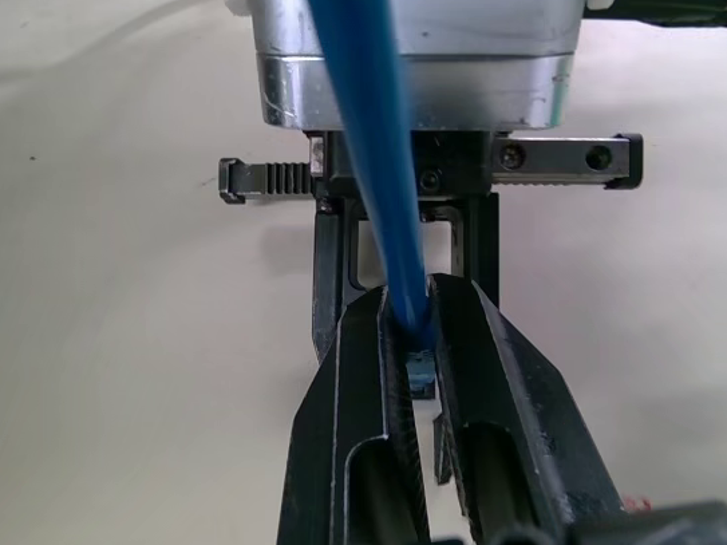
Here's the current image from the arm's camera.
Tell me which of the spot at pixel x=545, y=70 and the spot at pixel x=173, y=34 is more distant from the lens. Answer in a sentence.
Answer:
Out of the spot at pixel x=545, y=70 and the spot at pixel x=173, y=34, the one further from the camera is the spot at pixel x=173, y=34.
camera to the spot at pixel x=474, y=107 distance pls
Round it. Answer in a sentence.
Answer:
Along the camera's viewing axis, the spot at pixel x=474, y=107 is 3 inches out.
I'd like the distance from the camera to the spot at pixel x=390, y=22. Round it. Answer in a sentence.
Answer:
The photo places the spot at pixel x=390, y=22 at a depth of 2 inches.
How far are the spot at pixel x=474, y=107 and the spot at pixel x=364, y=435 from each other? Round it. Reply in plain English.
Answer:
Straight-line distance, the spot at pixel x=474, y=107 to the spot at pixel x=364, y=435: 2 inches.
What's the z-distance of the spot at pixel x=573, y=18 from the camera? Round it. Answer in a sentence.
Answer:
The range from the camera to the spot at pixel x=573, y=18 is 3 inches.
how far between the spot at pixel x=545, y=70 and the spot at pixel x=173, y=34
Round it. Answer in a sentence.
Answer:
From the spot at pixel x=545, y=70 to the spot at pixel x=173, y=34 it is 7 inches.
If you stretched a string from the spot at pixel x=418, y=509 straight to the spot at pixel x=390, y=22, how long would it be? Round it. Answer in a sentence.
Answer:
The distance separating the spot at pixel x=418, y=509 and the spot at pixel x=390, y=22 is roughly 2 inches.
